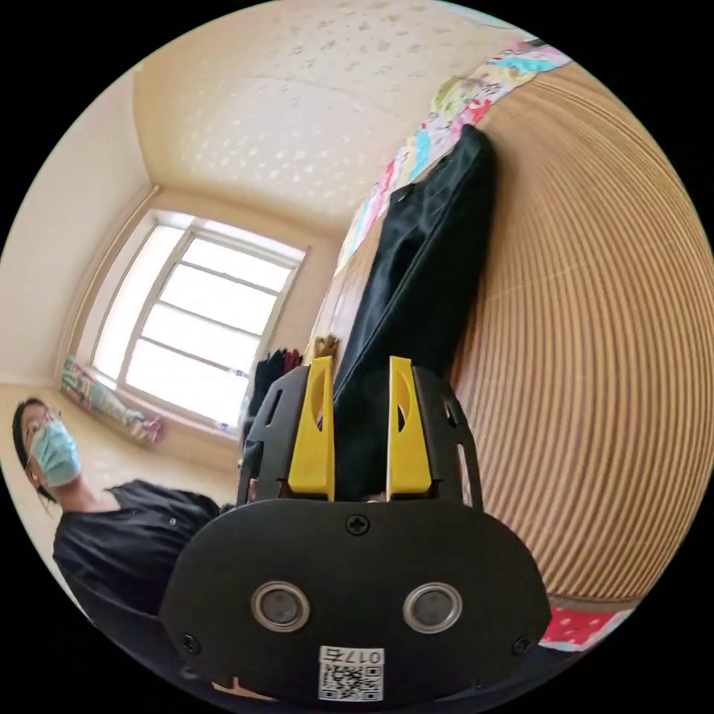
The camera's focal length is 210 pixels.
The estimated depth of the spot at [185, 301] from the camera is 145.0 cm.
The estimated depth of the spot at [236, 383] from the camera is 158.5 cm.
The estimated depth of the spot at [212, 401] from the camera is 148.5 cm.
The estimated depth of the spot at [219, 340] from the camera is 156.4 cm.
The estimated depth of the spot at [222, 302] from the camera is 159.5 cm.
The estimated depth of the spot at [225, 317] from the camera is 159.9 cm.
